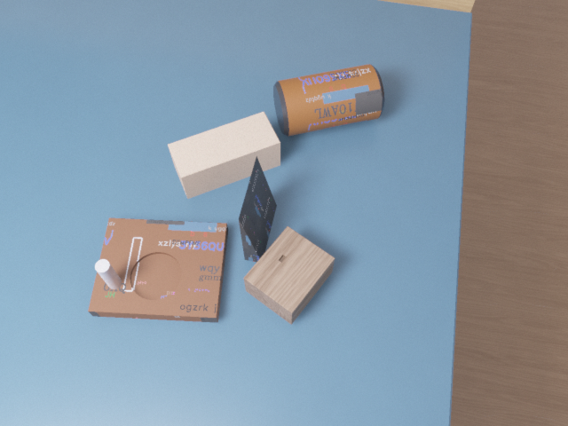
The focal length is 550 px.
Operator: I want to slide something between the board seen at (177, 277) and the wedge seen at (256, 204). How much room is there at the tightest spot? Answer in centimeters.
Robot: 2
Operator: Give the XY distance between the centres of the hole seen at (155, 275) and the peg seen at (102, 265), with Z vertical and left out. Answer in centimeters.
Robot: 4
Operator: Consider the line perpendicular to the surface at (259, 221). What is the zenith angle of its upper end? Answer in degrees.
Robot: 78
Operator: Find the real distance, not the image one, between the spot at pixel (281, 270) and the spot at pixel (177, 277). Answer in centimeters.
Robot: 11
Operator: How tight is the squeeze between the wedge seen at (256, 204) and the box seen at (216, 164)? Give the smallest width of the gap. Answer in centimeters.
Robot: 4
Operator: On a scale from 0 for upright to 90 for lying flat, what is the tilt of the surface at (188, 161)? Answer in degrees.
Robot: 90
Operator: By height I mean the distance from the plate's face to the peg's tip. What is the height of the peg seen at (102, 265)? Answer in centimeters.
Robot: 5
